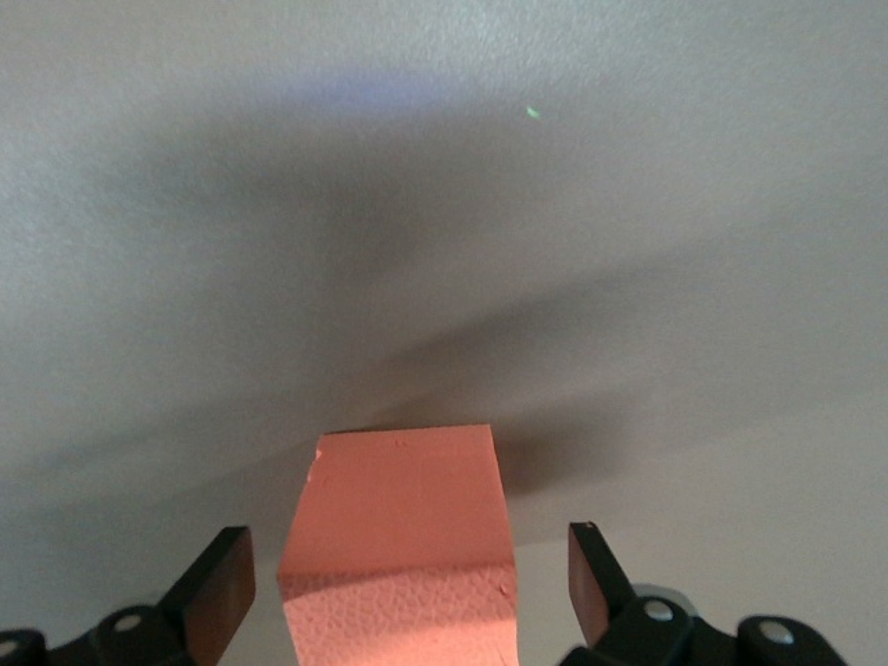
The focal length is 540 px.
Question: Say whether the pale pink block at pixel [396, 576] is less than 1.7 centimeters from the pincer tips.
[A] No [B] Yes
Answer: [A]

